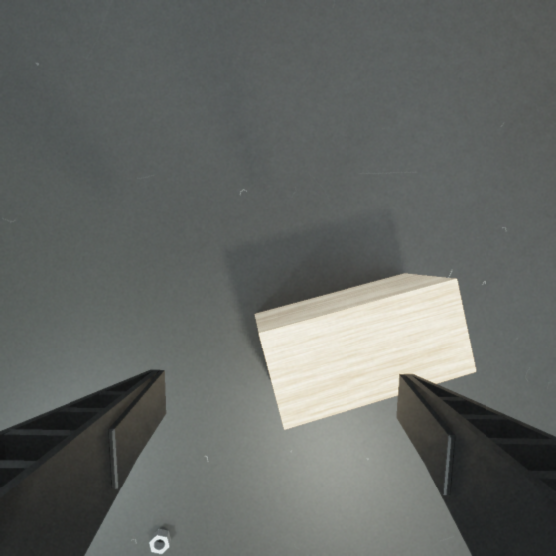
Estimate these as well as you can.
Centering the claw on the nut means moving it 9cm to the left and 18cm down.
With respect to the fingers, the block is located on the right.
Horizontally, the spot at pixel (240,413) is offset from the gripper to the left.
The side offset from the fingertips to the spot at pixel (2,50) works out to 19cm to the left.
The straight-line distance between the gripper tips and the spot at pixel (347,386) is 9cm.
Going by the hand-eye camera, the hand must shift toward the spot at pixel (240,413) down.
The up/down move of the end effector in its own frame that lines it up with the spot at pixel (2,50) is 18cm up.
